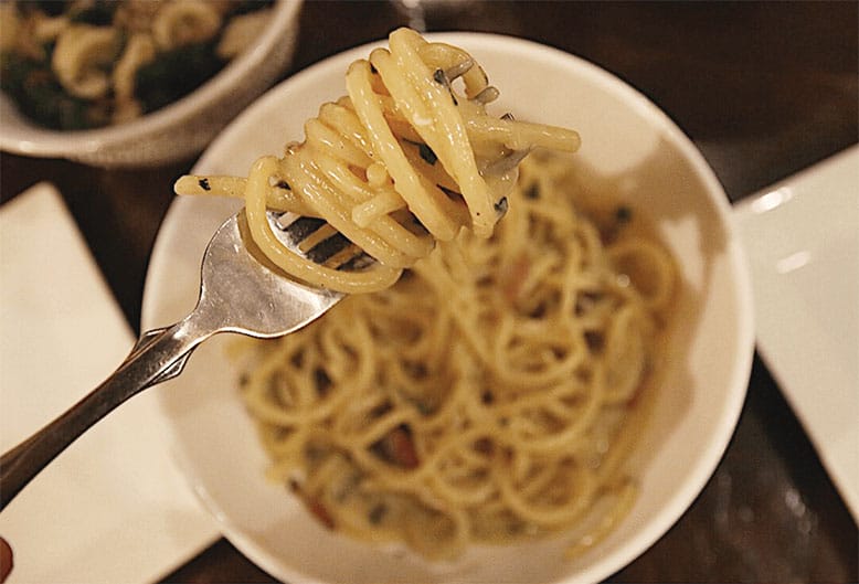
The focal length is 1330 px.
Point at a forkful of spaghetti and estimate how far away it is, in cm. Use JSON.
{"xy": [390, 168], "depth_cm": 22.8}
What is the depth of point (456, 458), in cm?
31.2
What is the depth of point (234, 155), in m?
0.299
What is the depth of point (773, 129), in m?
0.339
